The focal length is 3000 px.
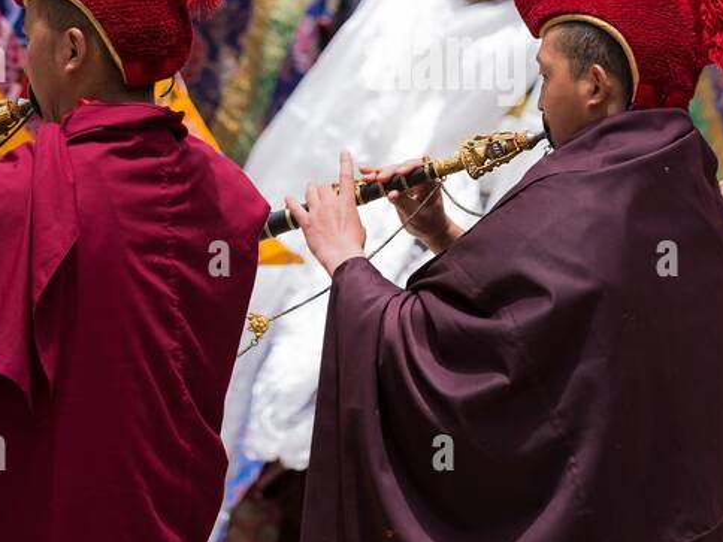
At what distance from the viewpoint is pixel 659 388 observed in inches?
195

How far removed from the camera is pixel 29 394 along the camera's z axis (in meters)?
4.92

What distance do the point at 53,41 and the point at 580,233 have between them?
3.18ft

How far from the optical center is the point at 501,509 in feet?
16.3

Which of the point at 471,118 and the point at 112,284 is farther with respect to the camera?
the point at 471,118

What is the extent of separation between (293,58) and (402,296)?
9.46ft

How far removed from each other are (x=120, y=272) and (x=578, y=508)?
0.84 metres

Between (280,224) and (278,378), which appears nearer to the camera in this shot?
(280,224)

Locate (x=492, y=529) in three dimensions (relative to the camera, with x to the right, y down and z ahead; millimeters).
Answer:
(215, 425, 4965)

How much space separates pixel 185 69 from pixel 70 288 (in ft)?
9.55

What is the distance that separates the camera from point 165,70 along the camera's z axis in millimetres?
5204

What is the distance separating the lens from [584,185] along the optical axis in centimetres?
495

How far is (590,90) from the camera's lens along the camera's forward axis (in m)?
5.07

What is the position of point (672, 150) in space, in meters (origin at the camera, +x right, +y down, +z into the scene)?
(0.52, -0.20, 5.01)

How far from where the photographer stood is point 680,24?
16.8 ft

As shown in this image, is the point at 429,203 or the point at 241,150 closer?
the point at 429,203

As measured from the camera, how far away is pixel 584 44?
16.7 ft

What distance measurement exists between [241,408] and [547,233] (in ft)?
8.07

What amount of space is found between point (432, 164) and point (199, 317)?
55 centimetres

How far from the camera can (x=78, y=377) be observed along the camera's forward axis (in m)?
4.97

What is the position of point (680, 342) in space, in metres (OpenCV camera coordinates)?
(0.53, 0.12, 4.98)
